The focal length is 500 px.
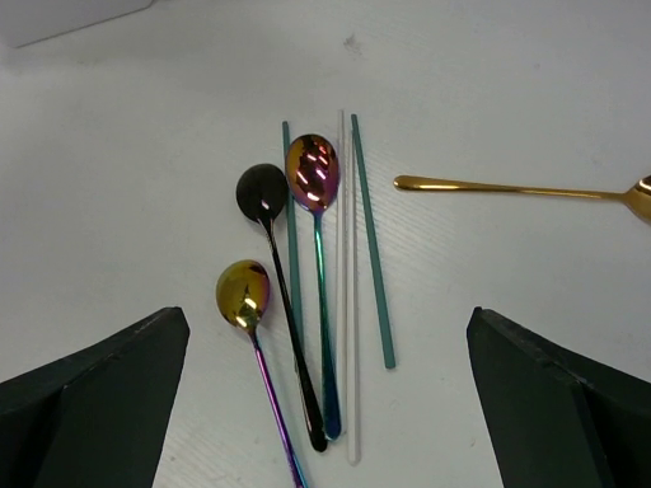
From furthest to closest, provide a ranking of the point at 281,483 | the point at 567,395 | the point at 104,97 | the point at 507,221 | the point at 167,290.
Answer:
1. the point at 104,97
2. the point at 167,290
3. the point at 507,221
4. the point at 281,483
5. the point at 567,395

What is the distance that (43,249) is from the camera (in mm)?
391

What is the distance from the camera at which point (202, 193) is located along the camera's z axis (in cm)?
38.3

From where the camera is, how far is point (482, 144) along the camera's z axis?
35.9 centimetres

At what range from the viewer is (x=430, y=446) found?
312mm

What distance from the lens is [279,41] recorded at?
40.8 cm

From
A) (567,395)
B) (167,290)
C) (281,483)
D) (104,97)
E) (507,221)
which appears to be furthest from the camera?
(104,97)

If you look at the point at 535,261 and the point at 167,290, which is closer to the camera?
the point at 535,261

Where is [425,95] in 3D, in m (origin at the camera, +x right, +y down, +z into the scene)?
(0.075, -0.111, 0.375)

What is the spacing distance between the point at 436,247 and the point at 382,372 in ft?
0.304

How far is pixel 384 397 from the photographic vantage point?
12.74 inches

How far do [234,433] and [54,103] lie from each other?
1.039 ft

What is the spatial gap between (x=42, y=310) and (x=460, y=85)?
35.9 cm

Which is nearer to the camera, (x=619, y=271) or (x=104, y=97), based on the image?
(x=619, y=271)

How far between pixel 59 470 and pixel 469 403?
0.912 feet

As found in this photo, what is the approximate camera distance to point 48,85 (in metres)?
0.433

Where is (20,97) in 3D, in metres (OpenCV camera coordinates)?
(-0.267, -0.129, 0.435)

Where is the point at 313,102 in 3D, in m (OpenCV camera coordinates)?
(-0.009, -0.110, 0.389)

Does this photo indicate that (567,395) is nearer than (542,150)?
Yes

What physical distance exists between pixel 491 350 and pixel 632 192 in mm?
265

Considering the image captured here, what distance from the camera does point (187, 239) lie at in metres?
0.374

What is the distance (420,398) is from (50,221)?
31.4 centimetres

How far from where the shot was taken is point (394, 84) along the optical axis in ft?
1.253
